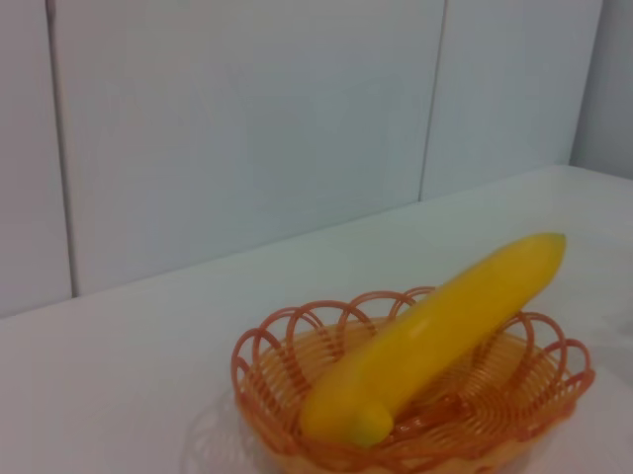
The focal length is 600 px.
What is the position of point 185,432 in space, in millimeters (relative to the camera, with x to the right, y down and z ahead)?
(-60, 93, 294)

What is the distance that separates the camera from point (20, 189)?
14.45 inches

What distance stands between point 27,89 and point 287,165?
21.9 centimetres

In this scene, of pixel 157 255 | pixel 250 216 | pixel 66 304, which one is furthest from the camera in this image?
pixel 250 216

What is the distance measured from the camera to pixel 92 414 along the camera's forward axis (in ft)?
0.993

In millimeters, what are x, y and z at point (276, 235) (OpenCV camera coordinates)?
(-30, -4, 534)

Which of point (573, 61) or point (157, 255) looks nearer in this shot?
point (157, 255)

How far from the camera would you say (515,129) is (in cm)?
77.7

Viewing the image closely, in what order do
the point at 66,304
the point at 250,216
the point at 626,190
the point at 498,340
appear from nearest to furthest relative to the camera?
1. the point at 498,340
2. the point at 66,304
3. the point at 250,216
4. the point at 626,190

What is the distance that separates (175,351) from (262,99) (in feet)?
0.702

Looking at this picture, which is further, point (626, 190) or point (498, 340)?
point (626, 190)

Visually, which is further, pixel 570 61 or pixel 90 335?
pixel 570 61

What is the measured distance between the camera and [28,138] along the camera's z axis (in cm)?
36.1

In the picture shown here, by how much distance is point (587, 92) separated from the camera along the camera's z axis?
0.903m

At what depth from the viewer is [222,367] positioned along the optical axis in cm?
34.7

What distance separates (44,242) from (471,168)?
0.510m

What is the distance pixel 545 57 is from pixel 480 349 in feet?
1.838

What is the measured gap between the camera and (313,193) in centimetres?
54.9

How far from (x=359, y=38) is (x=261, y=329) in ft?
1.079

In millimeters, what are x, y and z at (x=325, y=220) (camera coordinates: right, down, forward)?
(15, -19, 575)

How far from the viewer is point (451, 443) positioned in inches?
11.18

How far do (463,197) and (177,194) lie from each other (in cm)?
37.8

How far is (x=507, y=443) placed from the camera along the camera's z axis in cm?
23.1
